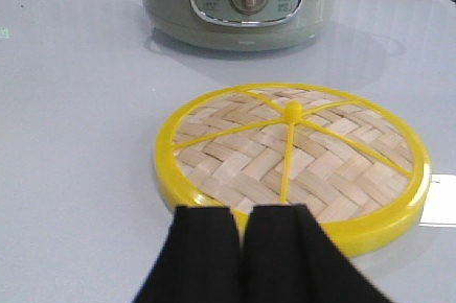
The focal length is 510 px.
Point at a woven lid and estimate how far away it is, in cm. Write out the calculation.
Location: (243, 147)
Endpoints: (164, 126), (425, 194)
Span in the image = √((425 - 164)² + (194 - 126)²) = 270 px
True span ≈ 21.2 cm
Distance from the camera = focal length × true span / span in the image = 510 × 21.2 / 270 = 40.0 cm
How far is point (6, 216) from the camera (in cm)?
36.4
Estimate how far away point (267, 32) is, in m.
0.58
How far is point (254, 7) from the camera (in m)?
0.55
